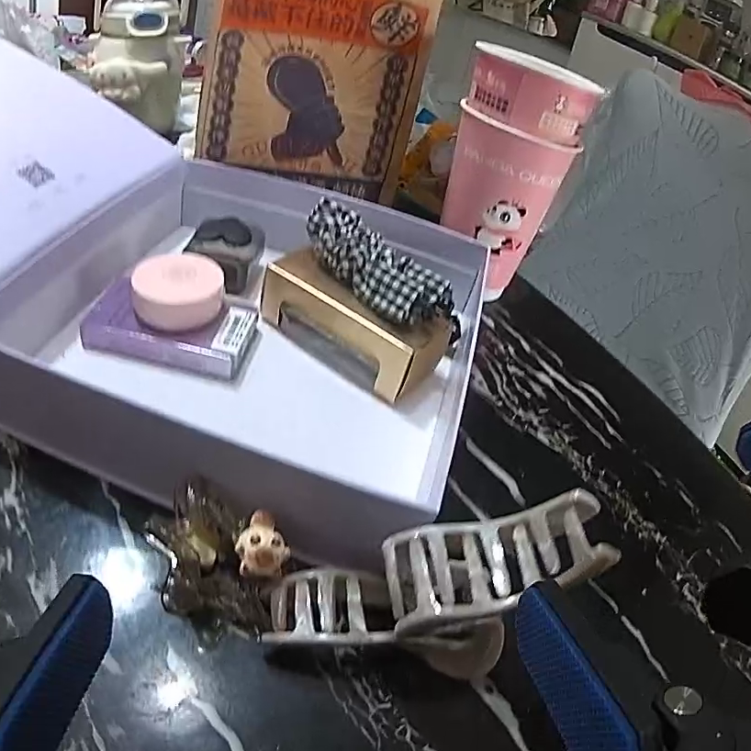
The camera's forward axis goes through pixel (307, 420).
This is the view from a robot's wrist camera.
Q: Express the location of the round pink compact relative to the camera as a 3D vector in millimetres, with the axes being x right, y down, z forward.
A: [-69, -71, 279]
